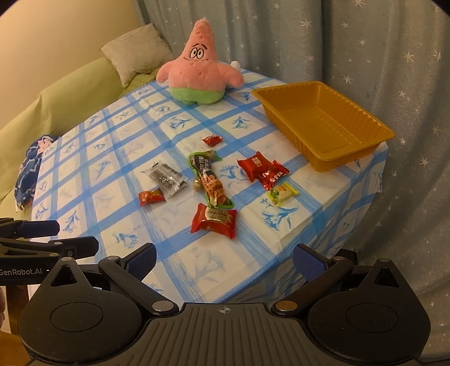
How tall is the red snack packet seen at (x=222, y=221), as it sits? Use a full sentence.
The red snack packet seen at (x=222, y=221) rises 3.2 cm from the table.
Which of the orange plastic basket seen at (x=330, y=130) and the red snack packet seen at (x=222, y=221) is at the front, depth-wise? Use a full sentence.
Of the orange plastic basket seen at (x=330, y=130) and the red snack packet seen at (x=222, y=221), the lower depth value goes to the red snack packet.
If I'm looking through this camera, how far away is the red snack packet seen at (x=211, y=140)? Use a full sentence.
The scene depth at the red snack packet seen at (x=211, y=140) is 42.0 cm.
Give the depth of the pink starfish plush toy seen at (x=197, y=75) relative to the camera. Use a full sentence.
In camera coordinates, the pink starfish plush toy seen at (x=197, y=75) has a depth of 46.6 cm.
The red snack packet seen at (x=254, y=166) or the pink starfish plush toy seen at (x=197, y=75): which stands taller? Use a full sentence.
The one that's taller is the pink starfish plush toy.
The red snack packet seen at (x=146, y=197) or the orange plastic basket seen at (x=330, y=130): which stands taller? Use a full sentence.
The one that's taller is the orange plastic basket.
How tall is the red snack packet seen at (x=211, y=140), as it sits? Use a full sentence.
In this pose, the height of the red snack packet seen at (x=211, y=140) is 1.9 cm.
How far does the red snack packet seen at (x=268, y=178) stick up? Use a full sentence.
The red snack packet seen at (x=268, y=178) rises 1.8 cm from the table.
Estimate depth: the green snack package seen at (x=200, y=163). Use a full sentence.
The picture puts the green snack package seen at (x=200, y=163) at a depth of 35.7 cm.
